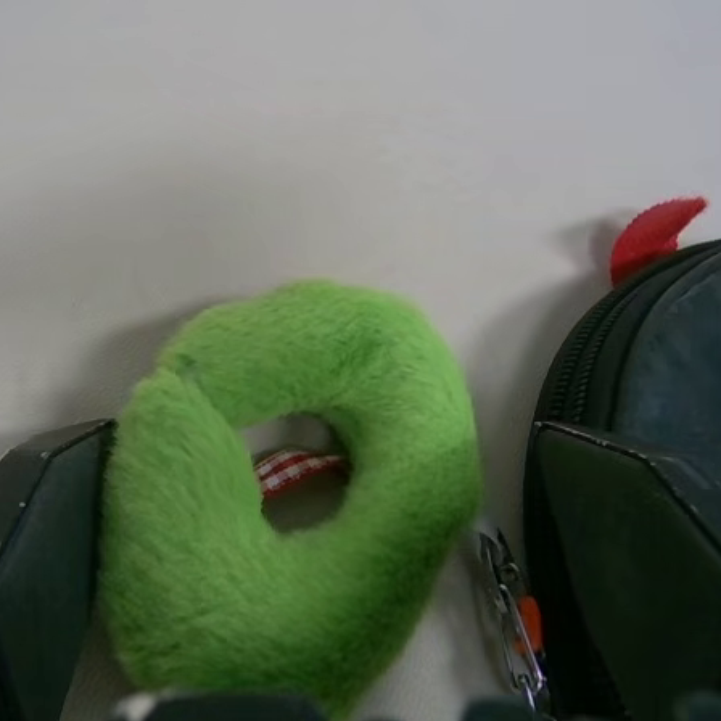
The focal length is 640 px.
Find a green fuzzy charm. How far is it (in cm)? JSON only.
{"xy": [218, 602], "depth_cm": 8.2}
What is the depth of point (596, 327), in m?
0.12
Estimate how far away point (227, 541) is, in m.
0.09
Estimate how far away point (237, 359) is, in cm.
9.7
